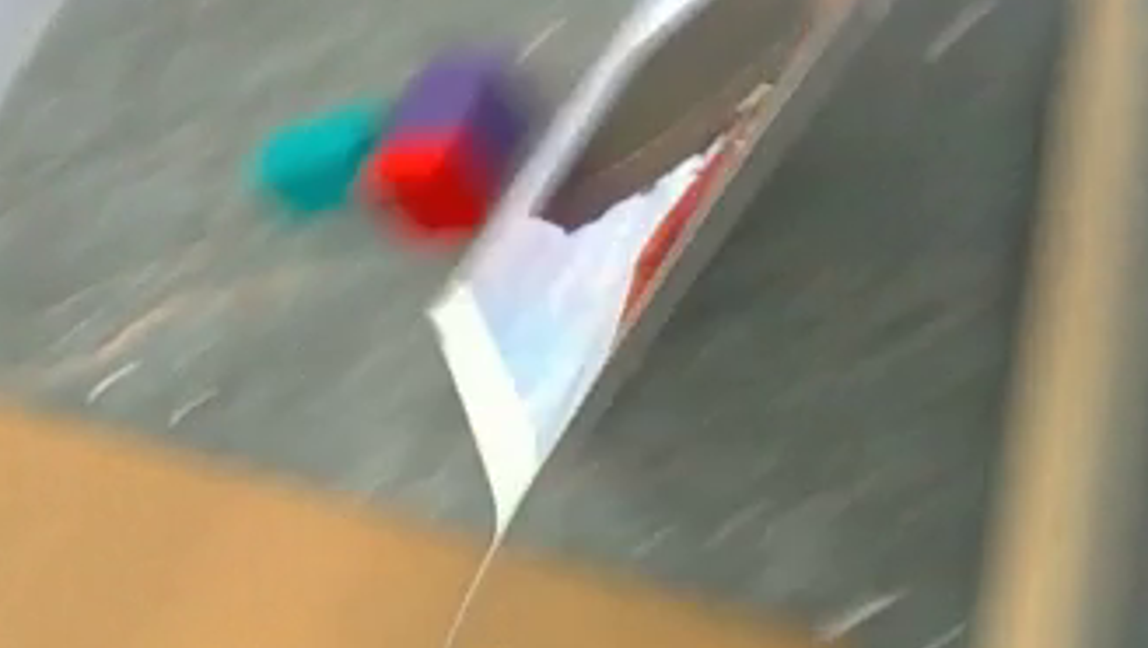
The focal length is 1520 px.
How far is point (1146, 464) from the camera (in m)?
0.37
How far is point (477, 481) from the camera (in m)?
0.47
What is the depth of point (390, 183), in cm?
51.4
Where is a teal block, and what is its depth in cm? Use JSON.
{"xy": [316, 152], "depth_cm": 54.9}
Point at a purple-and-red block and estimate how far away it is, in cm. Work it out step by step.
Pixel: (460, 124)
Edges: (401, 226), (502, 58)
Apparent size = sqrt((502 - 401)**2 + (226 - 58)**2) = 196 px
Actual size ~ 6.7 cm
Depth = focal length * actual size / apparent size = 1520 * 6.7 / 196 = 52.0 cm
